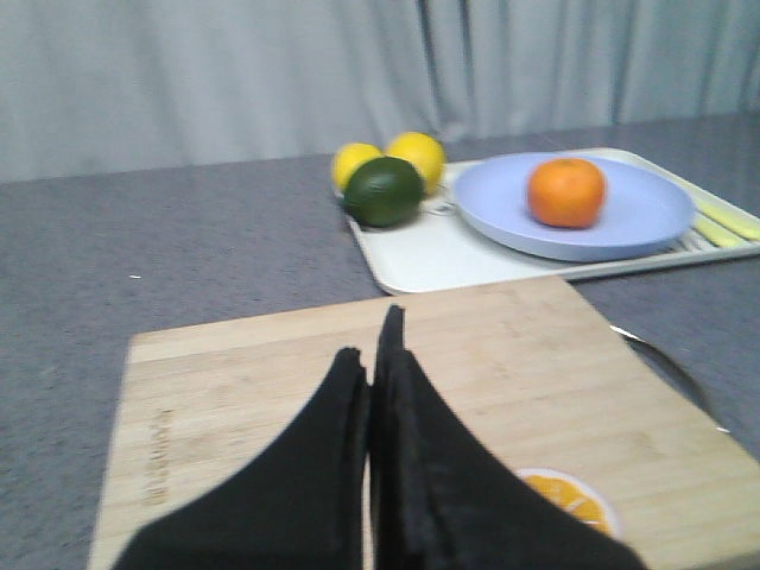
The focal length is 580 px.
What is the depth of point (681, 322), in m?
0.44
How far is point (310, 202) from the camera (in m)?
0.65
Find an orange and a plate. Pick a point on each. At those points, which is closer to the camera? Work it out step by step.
Orange: pixel (565, 187), depth ≈ 53.1 cm
Plate: pixel (647, 213), depth ≈ 59.3 cm
Depths: 53.1 < 59.3
Closer to the camera: orange
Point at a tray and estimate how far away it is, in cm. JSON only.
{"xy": [431, 254], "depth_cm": 53.2}
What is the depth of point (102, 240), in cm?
57.5
